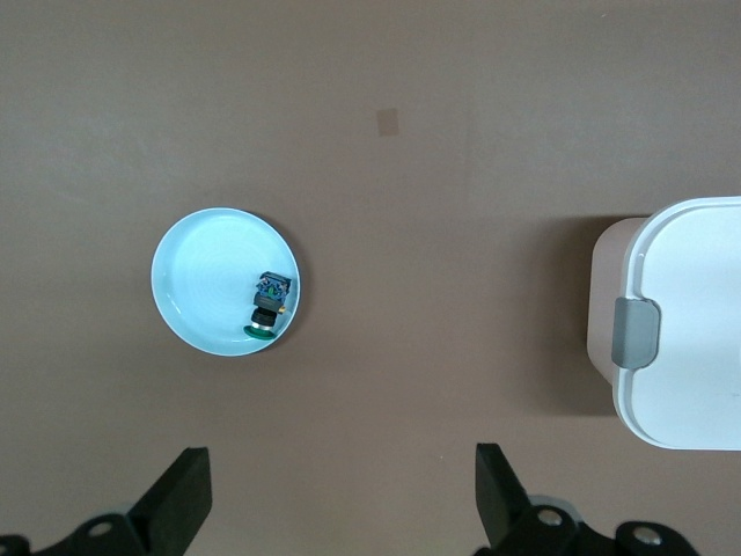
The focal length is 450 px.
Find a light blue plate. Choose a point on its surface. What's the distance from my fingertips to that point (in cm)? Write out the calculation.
Where the fingertips would meet: pixel (346, 452), depth ≈ 16.4 cm
Light blue plate: pixel (212, 257), depth ≈ 56.0 cm
Forward = object depth − fingertip depth = 56.0 − 16.4 = 39.6 cm
Right of the fingertips ≈ -19.2 cm
Down from the fingertips ≈ -9.4 cm
Distance = √(forward² + right² + down²) = √(39.6² + (-19.2)² + (-9.4)²) = 45.0 cm
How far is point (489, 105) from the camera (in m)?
0.515
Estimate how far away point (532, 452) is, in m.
0.588
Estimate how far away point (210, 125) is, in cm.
53.3
